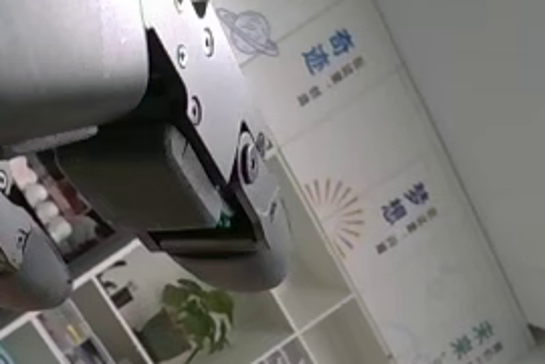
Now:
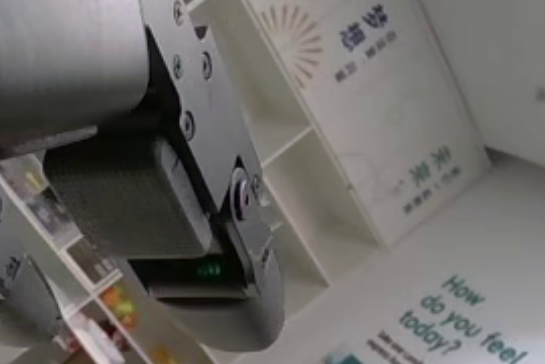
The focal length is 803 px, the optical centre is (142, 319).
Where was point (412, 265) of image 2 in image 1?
out of view
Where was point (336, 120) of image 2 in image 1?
[376, 290]
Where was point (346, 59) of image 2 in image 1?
[387, 232]
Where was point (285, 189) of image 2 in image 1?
[324, 354]
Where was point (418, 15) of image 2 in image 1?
[459, 194]
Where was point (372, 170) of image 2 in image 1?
[413, 341]
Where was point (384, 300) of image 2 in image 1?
out of view
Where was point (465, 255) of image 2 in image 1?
out of view
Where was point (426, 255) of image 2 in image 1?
out of view
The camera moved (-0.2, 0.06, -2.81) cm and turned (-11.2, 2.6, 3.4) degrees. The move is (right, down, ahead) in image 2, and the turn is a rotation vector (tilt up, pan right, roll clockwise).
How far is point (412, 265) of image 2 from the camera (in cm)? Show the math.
Match in image 1: out of view, so can't triangulate
Estimated depth: about 394.3 cm
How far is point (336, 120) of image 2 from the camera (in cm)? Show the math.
Match in image 1: (376, 290)
Lens distortion: small
Corrected for the turn = (376, 290) rotated by (11.2, -2.6, -3.4) degrees = (336, 118)
Parallax in y = 118 - 120 = -2 px, too small to triangulate
Estimated depth: about 385.9 cm
